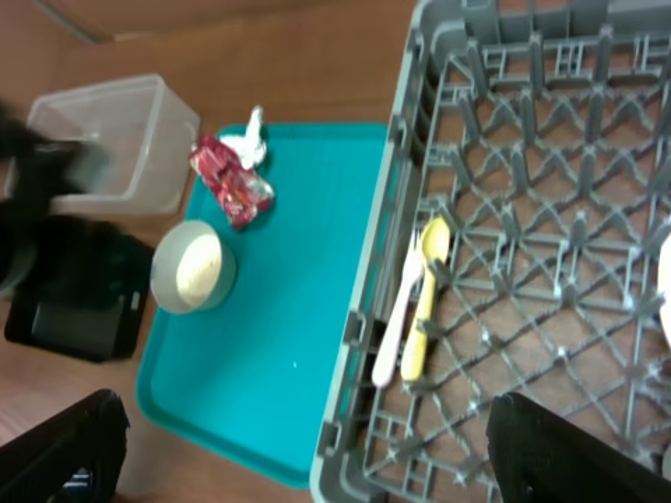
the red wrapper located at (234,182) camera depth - 566 millimeters.
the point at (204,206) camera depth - 638 millimeters.
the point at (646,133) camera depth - 423 millimeters.
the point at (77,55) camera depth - 922 millimeters.
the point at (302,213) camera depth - 565 millimeters.
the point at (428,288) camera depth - 441 millimeters.
